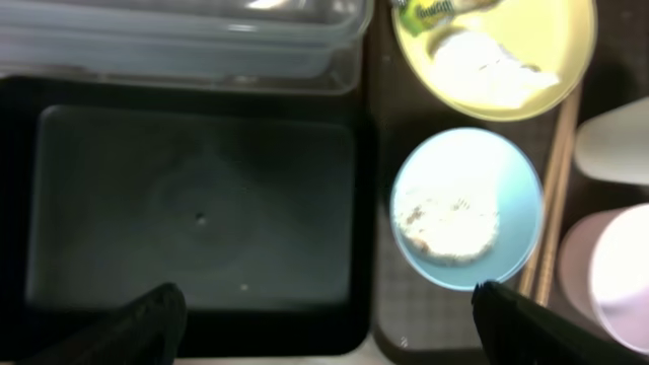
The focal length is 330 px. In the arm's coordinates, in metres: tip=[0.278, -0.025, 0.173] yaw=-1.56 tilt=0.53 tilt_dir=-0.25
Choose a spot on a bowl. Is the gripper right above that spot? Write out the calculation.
Bowl: pixel (464, 157)
Going straight down, the gripper lands at: (293, 234)
Offset right in the image ≈ 0.141 m
Offset up in the image ≈ 0.065 m
Image right, in the arm's axes = (cos(yaw), sin(yaw)) = (cos(-1.56), sin(-1.56)) = (0.011, -1.000)
Image up, in the arm's axes = (-sin(yaw), cos(yaw)) = (1.000, 0.011)
Move = offset right × image right + offset up × image up = 0.141 × (0.011, -1.000) + 0.065 × (1.000, 0.011) = (0.067, -0.140) m
Target = tip + move = (0.278, -0.025) + (0.067, -0.140) = (0.345, -0.165) m
Length of the move = √(0.067² + (-0.140)²) = 0.155 m
Lined up (within 0.02 m)? 0.155 ≥ 0.02, so no
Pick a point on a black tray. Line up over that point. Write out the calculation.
Black tray: pixel (197, 189)
Going straight down, the gripper lands at: (293, 234)
Offset right in the image ≈ -0.078 m
Offset up in the image ≈ 0.037 m
Image right, in the arm's axes = (cos(yaw), sin(yaw)) = (cos(-1.56), sin(-1.56)) = (0.011, -1.000)
Image up, in the arm's axes = (-sin(yaw), cos(yaw)) = (1.000, 0.011)
Move = offset right × image right + offset up × image up = -0.078 × (0.011, -1.000) + 0.037 × (1.000, 0.011) = (0.036, 0.078) m
Target = tip + move = (0.278, -0.025) + (0.036, 0.078) = (0.314, 0.053) m
Length of the move = √(0.036² + 0.078²) = 0.086 m
Lined up before moving (within 0.02 m)? 0.086 ≥ 0.02, so no
